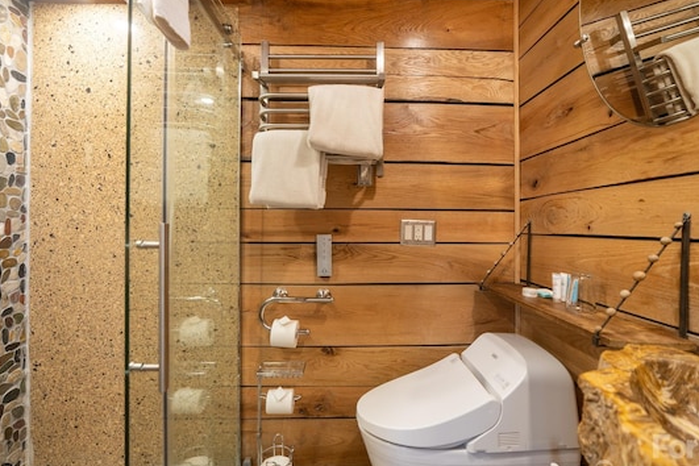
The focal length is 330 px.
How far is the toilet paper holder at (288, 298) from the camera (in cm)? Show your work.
Edges: (264, 299), (332, 302)
True size parallel to the image plane ≈ 29.7 cm
Apparent size = √((332 - 264)² + (302 - 299)²) = 68 px
Depth = focal length × true size / apparent size = 330 × 29.7 / 68 = 144.1 cm
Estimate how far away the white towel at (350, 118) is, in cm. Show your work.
Edges: (309, 122), (383, 122)
True size parallel to the image plane ≈ 28.5 cm
Apparent size = 383 - 309 = 74 px
Depth = focal length × true size / apparent size = 330 × 28.5 / 74 = 127.1 cm
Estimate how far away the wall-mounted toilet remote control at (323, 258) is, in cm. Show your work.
Edges: (324, 234), (323, 278)
True size parallel to the image plane ≈ 19.6 cm
Apparent size = √((324 - 323)² + (278 - 234)²) = 44 px
Depth = focal length × true size / apparent size = 330 × 19.6 / 44 = 147.0 cm
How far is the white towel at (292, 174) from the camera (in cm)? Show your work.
Edges: (287, 129), (287, 208)
True size parallel to the image plane ≈ 30.6 cm
Apparent size = 208 - 129 = 79 px
Depth = focal length × true size / apparent size = 330 × 30.6 / 79 = 127.8 cm
